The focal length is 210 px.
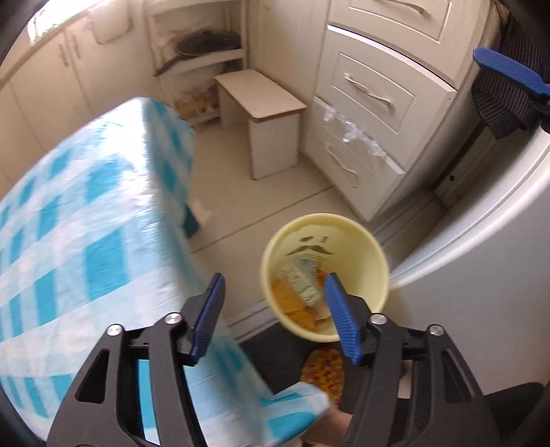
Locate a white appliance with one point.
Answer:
(498, 240)

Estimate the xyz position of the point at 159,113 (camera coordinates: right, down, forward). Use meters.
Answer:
(-0.225, -0.218, 0.333)

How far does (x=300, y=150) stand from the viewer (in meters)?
0.717

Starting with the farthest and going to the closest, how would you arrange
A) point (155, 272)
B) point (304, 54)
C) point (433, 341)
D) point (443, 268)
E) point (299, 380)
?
point (304, 54) → point (299, 380) → point (443, 268) → point (155, 272) → point (433, 341)

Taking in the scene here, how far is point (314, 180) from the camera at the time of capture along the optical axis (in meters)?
0.740

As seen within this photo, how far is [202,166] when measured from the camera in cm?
74.5

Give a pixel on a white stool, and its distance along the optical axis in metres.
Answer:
(261, 100), 0.551 metres

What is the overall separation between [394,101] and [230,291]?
0.592 metres

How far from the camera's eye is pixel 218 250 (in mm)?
597

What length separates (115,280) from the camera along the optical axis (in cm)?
13.1

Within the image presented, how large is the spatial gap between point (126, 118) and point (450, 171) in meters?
1.062

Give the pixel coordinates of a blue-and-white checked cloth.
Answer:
(86, 224)

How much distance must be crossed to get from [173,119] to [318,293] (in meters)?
0.532

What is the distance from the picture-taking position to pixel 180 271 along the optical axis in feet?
0.519

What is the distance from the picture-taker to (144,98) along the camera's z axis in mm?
276

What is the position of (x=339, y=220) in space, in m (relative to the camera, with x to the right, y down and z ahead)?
(0.117, -0.006, 0.365)

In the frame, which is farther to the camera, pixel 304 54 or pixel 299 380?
pixel 304 54

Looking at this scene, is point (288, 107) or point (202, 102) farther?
point (202, 102)

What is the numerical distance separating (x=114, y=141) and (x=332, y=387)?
0.619 metres

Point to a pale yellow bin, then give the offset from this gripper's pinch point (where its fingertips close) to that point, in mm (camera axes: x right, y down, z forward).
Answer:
(309, 234), offset (70, -14, 279)

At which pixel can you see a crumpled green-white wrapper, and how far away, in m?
[303, 281], 0.467 m

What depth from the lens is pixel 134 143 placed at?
0.687ft
